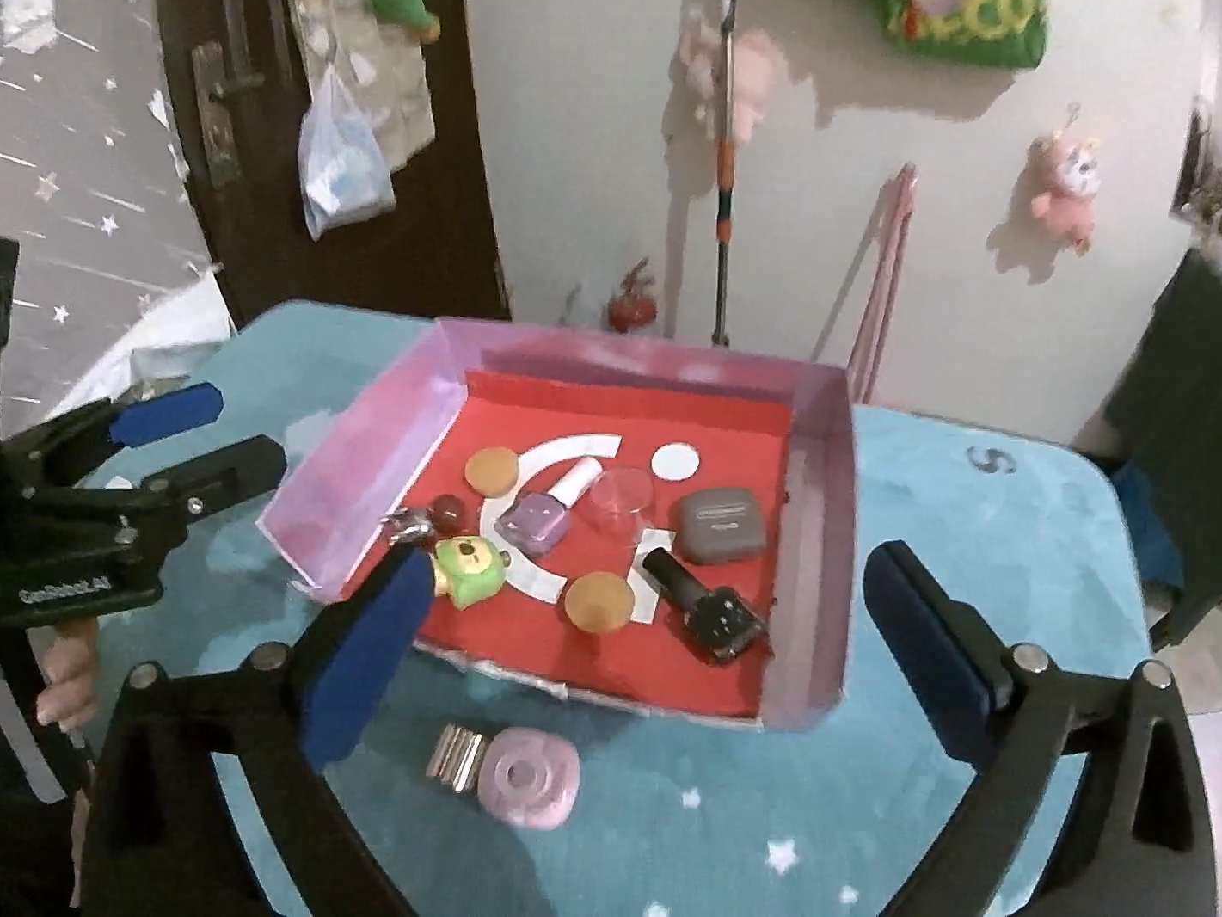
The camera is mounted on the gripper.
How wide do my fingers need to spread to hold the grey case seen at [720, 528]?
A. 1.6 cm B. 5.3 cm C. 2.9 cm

B.

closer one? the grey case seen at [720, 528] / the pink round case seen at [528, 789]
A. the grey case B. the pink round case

B.

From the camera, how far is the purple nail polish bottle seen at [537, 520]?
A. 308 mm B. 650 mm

A.

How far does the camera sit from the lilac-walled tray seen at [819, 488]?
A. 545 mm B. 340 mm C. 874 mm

B.

